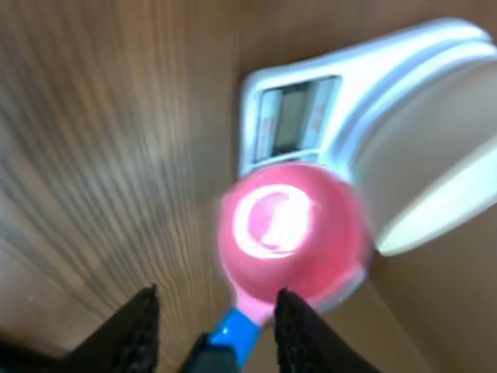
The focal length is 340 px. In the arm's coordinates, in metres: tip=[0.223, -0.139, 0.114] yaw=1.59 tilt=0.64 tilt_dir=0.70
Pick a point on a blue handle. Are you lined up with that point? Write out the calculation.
Blue handle: at (235, 335)
Going straight down, the gripper lands at: (111, 63)
Error right in the picture: about 0.011 m
Error up in the picture: about -0.074 m
Picture right, in the arm's axes = (cos(yaw), sin(yaw)) = (cos(1.59), sin(1.59)) = (-0.019, 1.000)
Picture up, in the arm's axes = (-sin(yaw), cos(yaw)) = (-1.000, -0.019)
Move = error right * picture right + error up * picture up = 0.011 * (-0.019, 1.000) + (-0.074) * (-1.000, -0.019) = (0.074, 0.012) m
New position = tip + move = (0.223, -0.139) + (0.074, 0.012) = (0.297, -0.127) m
Length of the move = sqrt(0.074^2 + 0.012^2) = 0.075 m
Lined up (within 0.02 m)? 0.075 >= 0.02, so no
